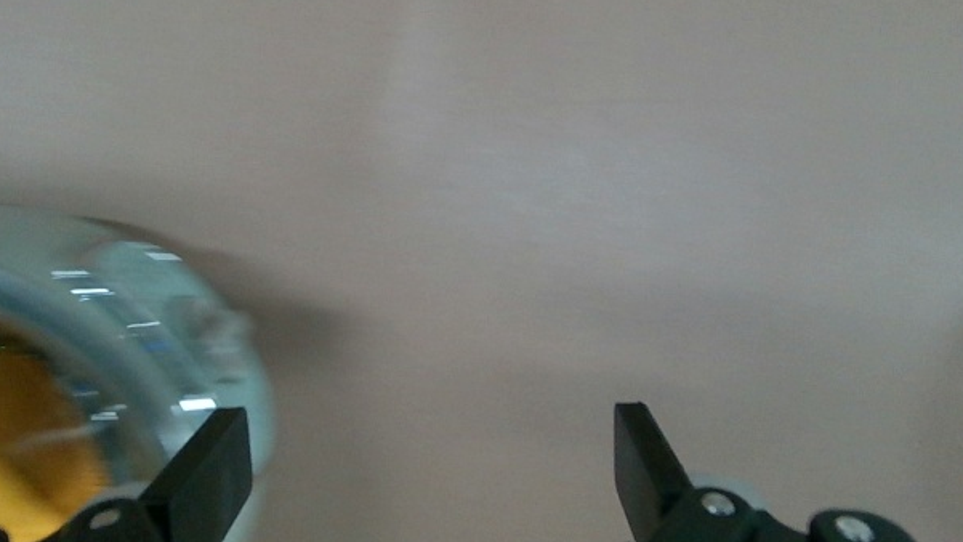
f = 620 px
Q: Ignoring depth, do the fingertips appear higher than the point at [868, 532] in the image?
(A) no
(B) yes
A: (B)
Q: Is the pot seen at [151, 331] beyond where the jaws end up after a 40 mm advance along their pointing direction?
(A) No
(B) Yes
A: (B)
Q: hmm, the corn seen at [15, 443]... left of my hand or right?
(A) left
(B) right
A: (A)
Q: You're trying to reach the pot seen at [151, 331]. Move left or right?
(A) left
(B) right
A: (A)
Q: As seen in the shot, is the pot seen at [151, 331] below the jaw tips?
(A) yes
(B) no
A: (B)
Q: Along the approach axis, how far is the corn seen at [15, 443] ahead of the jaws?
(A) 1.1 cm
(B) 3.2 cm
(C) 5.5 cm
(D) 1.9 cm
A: (C)
